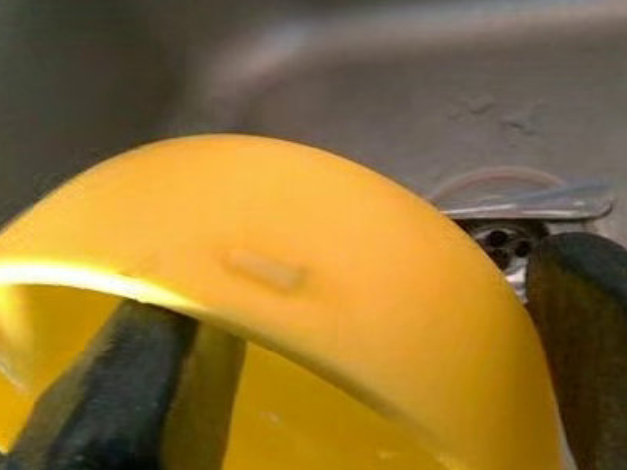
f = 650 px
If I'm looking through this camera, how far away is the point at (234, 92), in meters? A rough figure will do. About 0.38 m from the camera.
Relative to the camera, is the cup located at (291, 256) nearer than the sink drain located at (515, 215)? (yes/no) Yes
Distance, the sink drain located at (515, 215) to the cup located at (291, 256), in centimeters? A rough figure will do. About 24 cm, straight-line.
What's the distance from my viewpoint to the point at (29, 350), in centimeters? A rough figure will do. 12 cm from the camera.
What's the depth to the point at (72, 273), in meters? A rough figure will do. About 0.07 m.
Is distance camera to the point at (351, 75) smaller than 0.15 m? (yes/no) No
